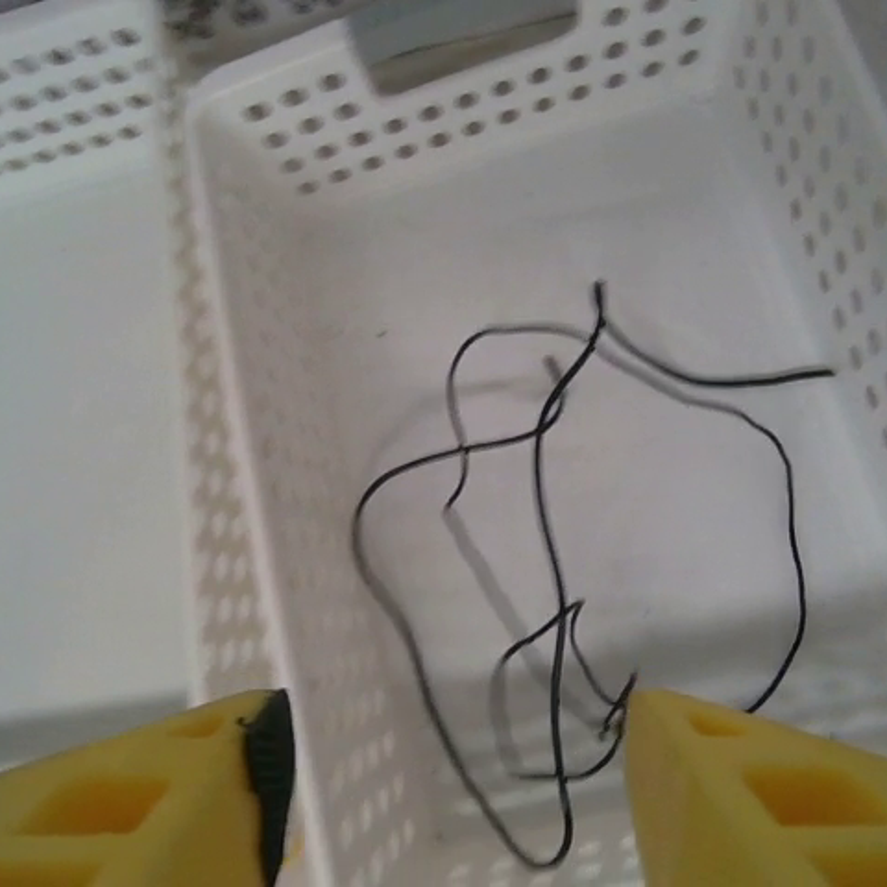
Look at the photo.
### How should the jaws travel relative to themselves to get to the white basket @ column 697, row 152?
10.0 centimeters right, 5.4 centimeters up and 24.9 centimeters forward

